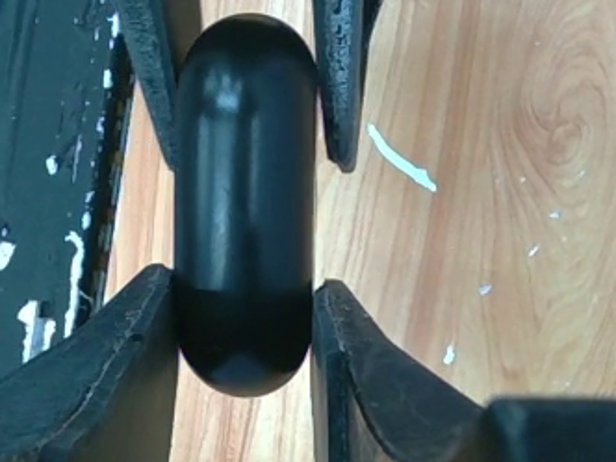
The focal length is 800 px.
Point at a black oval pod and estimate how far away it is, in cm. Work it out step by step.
Position in the image: (247, 71)
Endpoints: (245, 15), (245, 396)
Size in pixels = 396 − 15 = 381 px
Actual size ≈ 6.4 cm
Distance = focal length × actual size / size in pixels = 800 × 6.4 / 381 = 13.4 cm
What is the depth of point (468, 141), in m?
0.282
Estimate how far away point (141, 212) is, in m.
0.318
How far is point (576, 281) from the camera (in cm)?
26.9
